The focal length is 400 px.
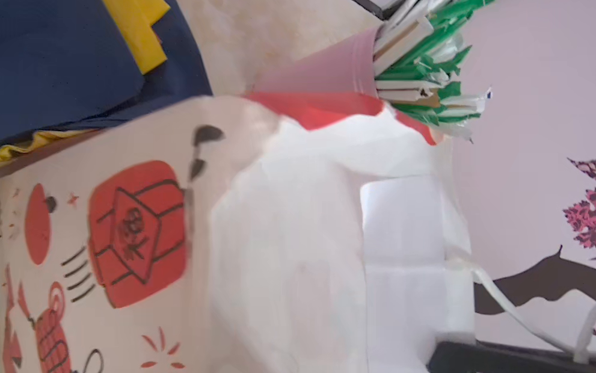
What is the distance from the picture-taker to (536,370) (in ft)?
0.576

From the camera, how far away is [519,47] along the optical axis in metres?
0.747

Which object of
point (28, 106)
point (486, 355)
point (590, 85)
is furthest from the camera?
point (590, 85)

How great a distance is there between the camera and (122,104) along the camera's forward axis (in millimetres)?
286

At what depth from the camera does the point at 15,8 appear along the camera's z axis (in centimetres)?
25.0

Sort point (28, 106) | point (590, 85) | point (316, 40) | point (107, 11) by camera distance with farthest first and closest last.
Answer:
point (590, 85)
point (316, 40)
point (107, 11)
point (28, 106)

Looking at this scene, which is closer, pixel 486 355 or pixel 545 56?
pixel 486 355

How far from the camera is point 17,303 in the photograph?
0.650 ft

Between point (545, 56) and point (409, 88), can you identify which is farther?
point (545, 56)

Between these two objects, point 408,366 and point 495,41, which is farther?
point 495,41

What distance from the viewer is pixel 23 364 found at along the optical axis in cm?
19.2

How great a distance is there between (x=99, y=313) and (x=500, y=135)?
2.445 ft

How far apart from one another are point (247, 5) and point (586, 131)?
53.5 centimetres

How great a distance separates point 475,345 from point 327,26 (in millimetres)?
544

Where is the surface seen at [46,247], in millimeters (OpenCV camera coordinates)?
(-121, 27, 176)

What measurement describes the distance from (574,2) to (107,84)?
2.354ft

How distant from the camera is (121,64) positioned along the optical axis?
28.5 centimetres

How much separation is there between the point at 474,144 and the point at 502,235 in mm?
155

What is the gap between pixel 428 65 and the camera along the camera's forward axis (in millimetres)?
387

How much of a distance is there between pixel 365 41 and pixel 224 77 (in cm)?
15.5

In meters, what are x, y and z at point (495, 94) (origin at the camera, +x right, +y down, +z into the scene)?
(0.325, -0.140, 0.763)

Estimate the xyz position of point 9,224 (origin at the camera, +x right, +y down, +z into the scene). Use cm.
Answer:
(-17.3, 2.1, 21.7)

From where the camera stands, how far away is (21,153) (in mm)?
233
